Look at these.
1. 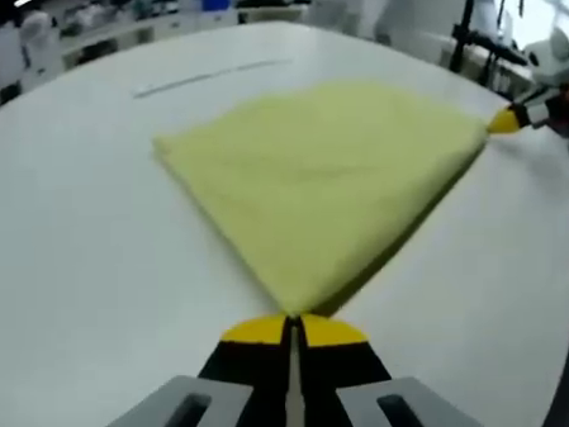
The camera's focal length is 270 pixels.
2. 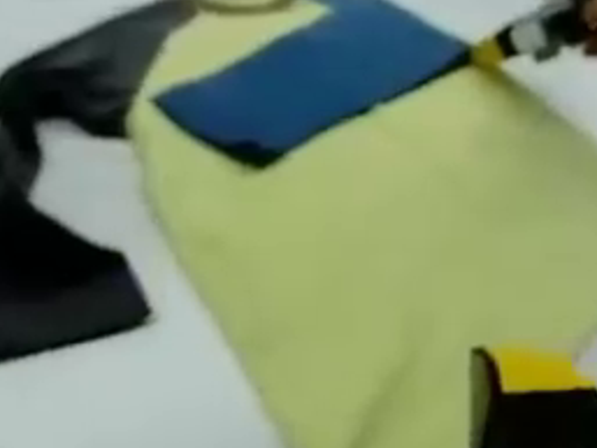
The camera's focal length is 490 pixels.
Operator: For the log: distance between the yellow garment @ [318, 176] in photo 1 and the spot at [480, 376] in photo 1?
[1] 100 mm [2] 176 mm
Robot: 2
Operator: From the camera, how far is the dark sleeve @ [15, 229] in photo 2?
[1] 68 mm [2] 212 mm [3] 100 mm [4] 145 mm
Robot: 2
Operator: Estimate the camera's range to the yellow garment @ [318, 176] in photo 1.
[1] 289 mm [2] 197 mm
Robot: 2
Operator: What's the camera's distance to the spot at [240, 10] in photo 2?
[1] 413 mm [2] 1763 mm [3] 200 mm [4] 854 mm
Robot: 1
